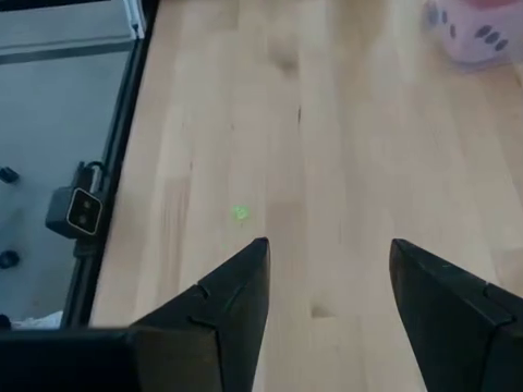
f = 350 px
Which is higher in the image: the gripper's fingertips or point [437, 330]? The gripper's fingertips.
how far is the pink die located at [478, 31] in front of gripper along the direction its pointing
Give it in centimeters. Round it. 37 centimetres.
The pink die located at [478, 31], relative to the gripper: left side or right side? Right.
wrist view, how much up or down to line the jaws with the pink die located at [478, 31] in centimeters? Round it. Up 9 centimetres.
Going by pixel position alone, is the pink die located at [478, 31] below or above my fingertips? Above.
